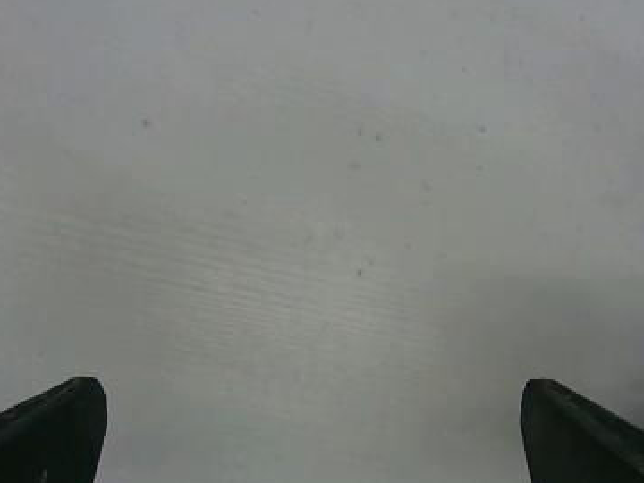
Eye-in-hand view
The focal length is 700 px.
Question: What is the distance between the camera and the spot at column 135, row 440?
[a] 6in [b] 10in [c] 18in
Answer: b

Question: Which one is farther, camera-wise: the spot at column 406, row 76 or the spot at column 102, row 256?
[a] the spot at column 406, row 76 [b] the spot at column 102, row 256
Answer: a

Question: Compare the spot at column 541, row 229 with the spot at column 40, row 129: which one is closer to the camera?
[a] the spot at column 541, row 229 [b] the spot at column 40, row 129
Answer: b

Question: Distance of the spot at column 262, row 18 from camera < 20in?
[a] No [b] Yes
Answer: b

Question: Estimate, in the real 3D scene, the distance from the spot at column 541, row 229 to the spot at column 262, row 18.
[a] 10in [b] 6in
Answer: b

Question: Depth reading at the spot at column 473, row 367?
[a] 20in [b] 35in [c] 12in
Answer: c

Question: Let me check the distance from the spot at column 40, row 129 to the spot at column 406, row 76.
[a] 6in [b] 4in
Answer: a

Question: What is the Euclidean distance between the spot at column 135, row 440 and the spot at column 473, row 367?
[a] 6in [b] 11in
Answer: a

